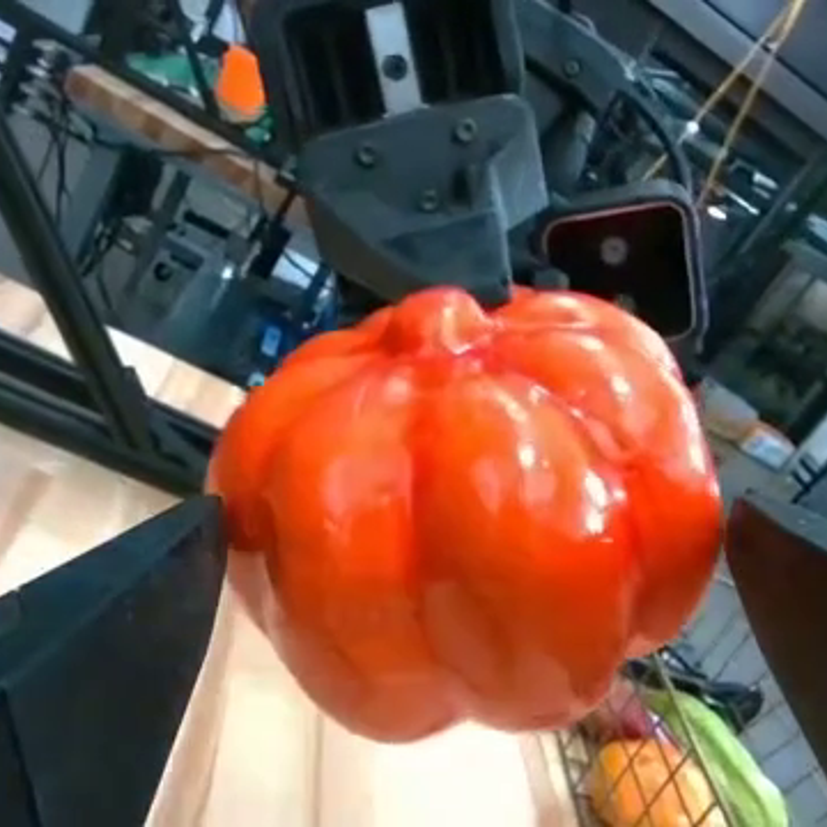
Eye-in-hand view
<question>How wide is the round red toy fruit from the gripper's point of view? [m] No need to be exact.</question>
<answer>About 0.07 m.</answer>
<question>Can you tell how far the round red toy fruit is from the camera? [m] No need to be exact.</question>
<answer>About 0.09 m.</answer>
